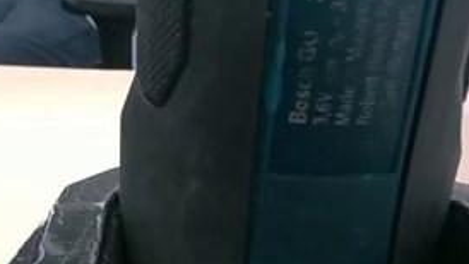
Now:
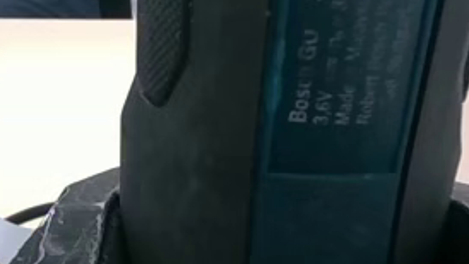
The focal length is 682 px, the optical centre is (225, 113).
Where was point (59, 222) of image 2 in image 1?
on the gripper
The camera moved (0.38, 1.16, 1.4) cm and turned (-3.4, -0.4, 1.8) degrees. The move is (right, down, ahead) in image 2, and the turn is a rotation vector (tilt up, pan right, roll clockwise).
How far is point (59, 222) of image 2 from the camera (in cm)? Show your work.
Match in image 1: it moves with the camera, so can't triangulate
Estimated depth ≈ 7.2 cm
